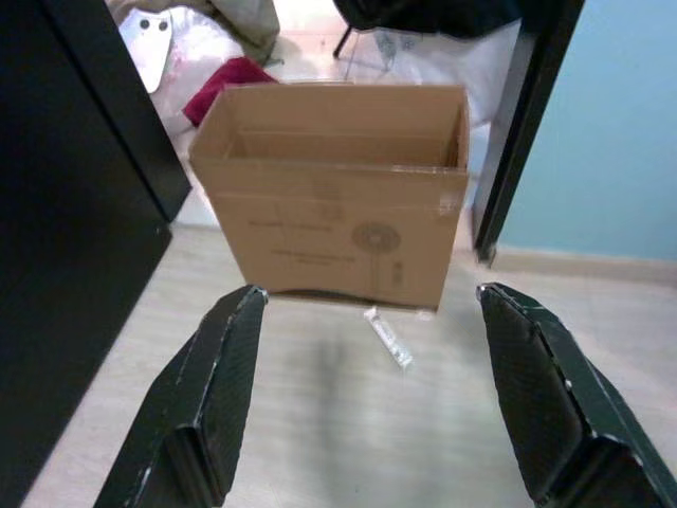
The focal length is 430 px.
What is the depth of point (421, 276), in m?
0.788
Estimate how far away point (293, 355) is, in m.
0.863
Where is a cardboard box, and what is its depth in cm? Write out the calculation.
Pixel: (340, 228)
Edge pixels: (207, 192), (463, 196)
Apparent span = sqrt((463 - 207)^2 + (196 - 192)^2) = 256 px
Actual span: about 39.2 cm
Distance from the camera = focal length * actual span / apparent span = 430 * 39.2 / 256 = 65.8 cm
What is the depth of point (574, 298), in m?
0.898
